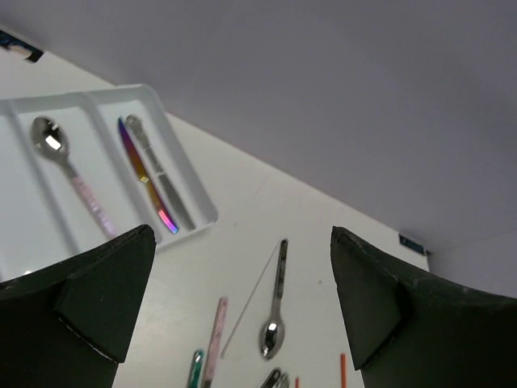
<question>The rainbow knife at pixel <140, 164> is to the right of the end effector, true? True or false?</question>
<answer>false</answer>
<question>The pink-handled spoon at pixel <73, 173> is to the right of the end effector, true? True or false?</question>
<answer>false</answer>
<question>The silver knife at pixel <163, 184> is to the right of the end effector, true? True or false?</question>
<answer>false</answer>
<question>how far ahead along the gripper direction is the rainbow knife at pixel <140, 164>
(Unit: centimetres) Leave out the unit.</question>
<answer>28.0</answer>
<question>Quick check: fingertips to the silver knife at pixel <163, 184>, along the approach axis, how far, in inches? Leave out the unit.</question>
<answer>10.2</answer>
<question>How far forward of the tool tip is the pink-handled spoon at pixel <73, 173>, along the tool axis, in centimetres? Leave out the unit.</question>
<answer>22.4</answer>
